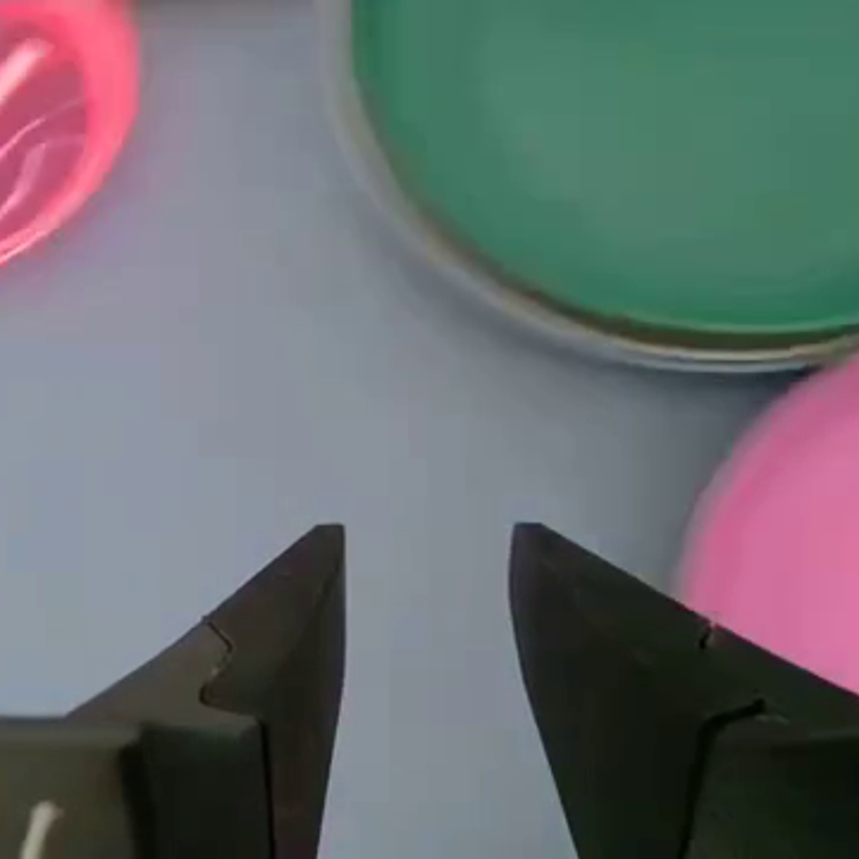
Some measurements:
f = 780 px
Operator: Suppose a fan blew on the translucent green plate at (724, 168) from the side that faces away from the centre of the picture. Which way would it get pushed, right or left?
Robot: left
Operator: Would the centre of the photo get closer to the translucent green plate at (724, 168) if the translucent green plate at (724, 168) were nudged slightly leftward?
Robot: yes
